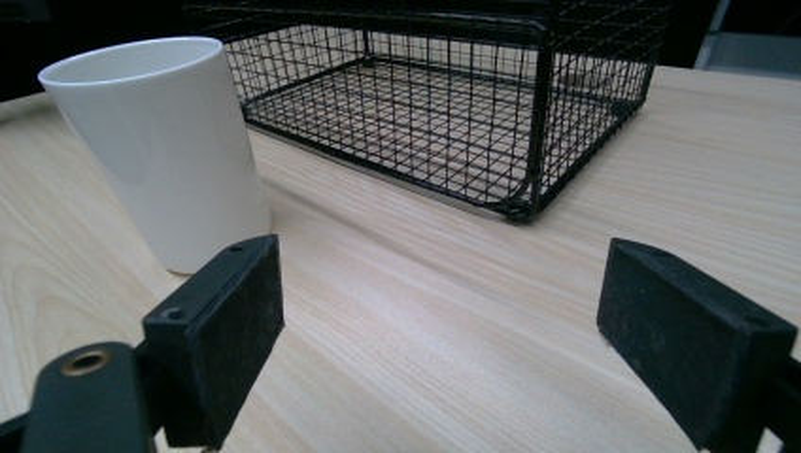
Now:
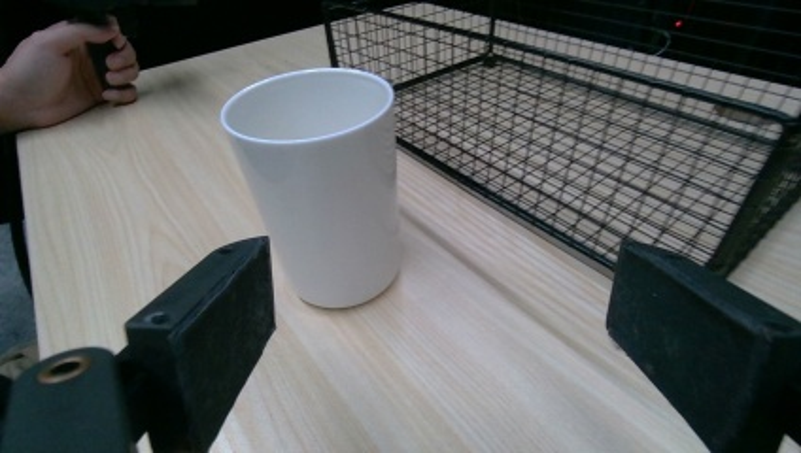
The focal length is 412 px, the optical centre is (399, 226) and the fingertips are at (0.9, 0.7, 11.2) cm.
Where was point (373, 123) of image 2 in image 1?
[200, 64]
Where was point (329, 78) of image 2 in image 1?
[164, 47]
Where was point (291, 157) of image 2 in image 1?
[116, 101]
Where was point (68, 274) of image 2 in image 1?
out of view
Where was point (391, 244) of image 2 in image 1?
[251, 200]
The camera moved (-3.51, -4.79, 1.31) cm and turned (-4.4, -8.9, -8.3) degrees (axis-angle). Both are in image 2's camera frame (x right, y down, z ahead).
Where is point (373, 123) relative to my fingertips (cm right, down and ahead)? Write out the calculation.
Match in image 1: (200, 64)
Lens distortion: small
Without the rotation = (200, 64) rotated by (4.4, 8.9, 8.3) degrees = (295, 14)
Parallax in y = 14 - 123 = -109 px
Pixels from centre = 14 - 226 = -212 px
Depth = (focal length × move down - pixels from centre × move ahead) / parallax = (412 × (-4.79) - (-212) × 1.31) / (-109) = (-1973.48 - (-277.72)) / (-109) = -1695.76 / (-109) = 15.6 cm
Right of the camera = (x - centre x) × depth / focal length = (373 - 399) × 15.6 / 412 = -1.0 cm
Down from the camera = (y - centre y) × depth / focal length = (123 - 226) × 15.6 / 412 = -3.9 cm
Offset = (right, down, depth) - fingertips = (-1.0, -3.9, 15.6) - (0.9, 0.7, 11.2) = (-1.9, -4.6, 4.4) cm
Between the fingers? no
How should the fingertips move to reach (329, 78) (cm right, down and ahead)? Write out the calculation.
Match in image 1: (164, 47)
Lens distortion: small
Without the rotation = (164, 47) rotated by (4.4, 8.9, 8.3) degrees = (264, -5)
Parallax in y = -5 - 78 = -83 px
Pixels from centre = -5 - 226 = -231 px
Depth = (focal length × move down - pixels from centre × move ahead) / parallax = (412 × (-4.79) - (-231) × 1.31) / (-83) = (-1973.48 - (-302.61)) / (-83) = -1670.87 / (-83) = 20.1 cm
Right of the camera = (x - centre x) × depth / focal length = (329 - 399) × 20.1 / 412 = -3.4 cm
Down from the camera = (y - centre y) × depth / focal length = (78 - 226) × 20.1 / 412 = -7.2 cm
Offset = (right, down, depth) - fingertips = (-3.4, -7.2, 20.1) - (0.9, 0.7, 11.2) = (-4.3, -7.9, 8.9) cm
Between the fingers? no
